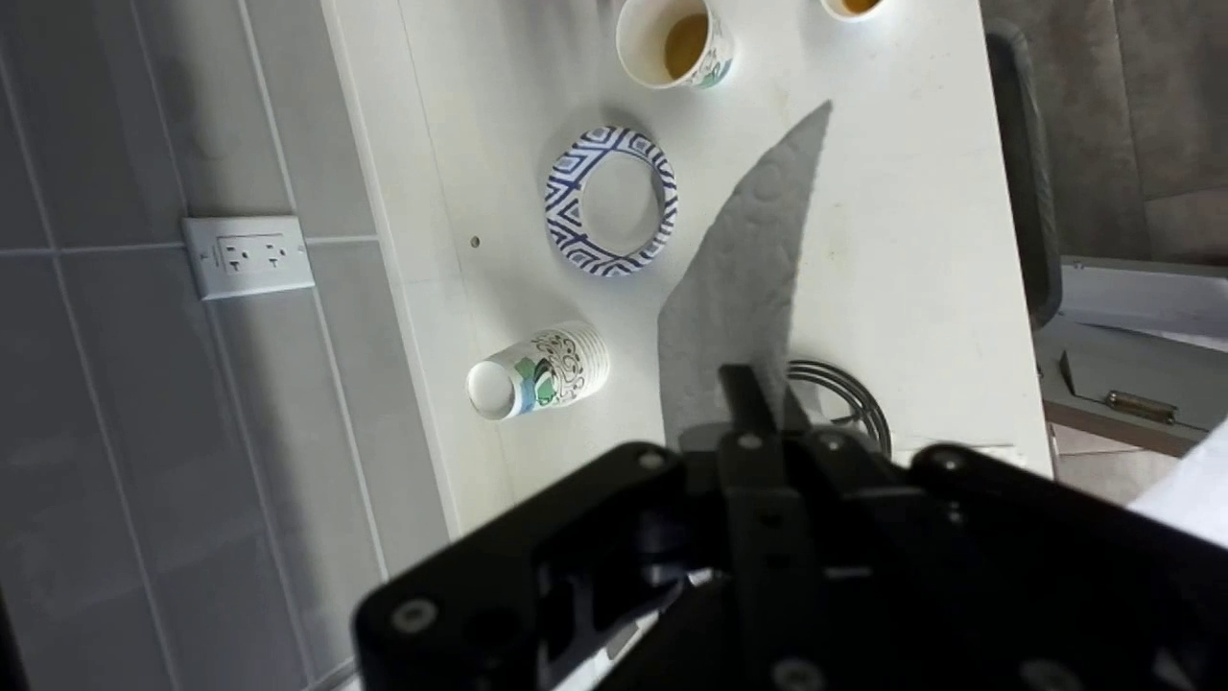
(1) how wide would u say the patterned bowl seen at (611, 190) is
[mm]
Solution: 151
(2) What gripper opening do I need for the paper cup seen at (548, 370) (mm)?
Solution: 73
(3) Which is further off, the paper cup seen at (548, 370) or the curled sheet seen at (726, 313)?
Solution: paper cup
